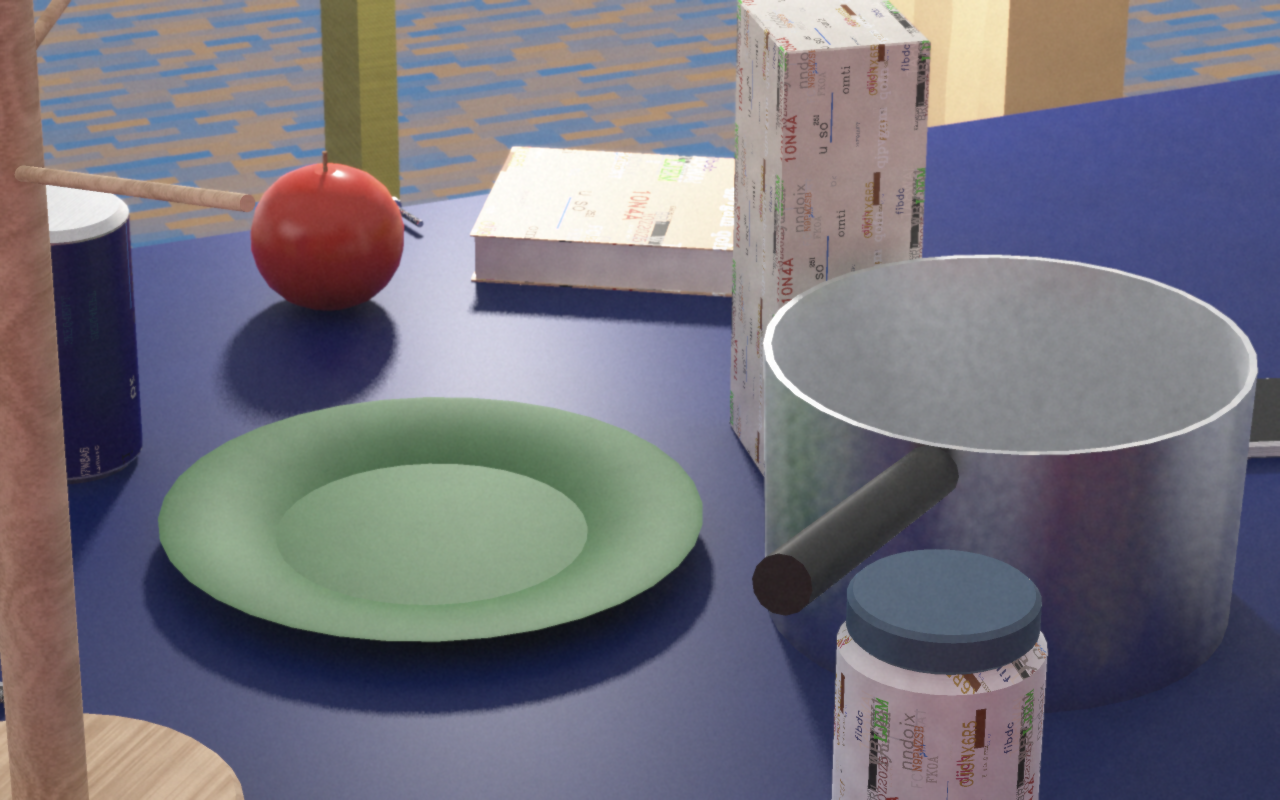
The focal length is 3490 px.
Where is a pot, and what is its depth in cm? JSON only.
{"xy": [1023, 387], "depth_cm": 153.2}
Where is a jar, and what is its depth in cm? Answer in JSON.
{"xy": [939, 681], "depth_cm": 115.5}
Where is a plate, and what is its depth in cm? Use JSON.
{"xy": [430, 519], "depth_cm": 152.5}
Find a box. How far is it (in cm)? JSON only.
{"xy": [819, 163], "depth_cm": 149.7}
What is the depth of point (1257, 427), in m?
1.606
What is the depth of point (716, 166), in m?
1.857
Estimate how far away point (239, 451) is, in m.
1.565
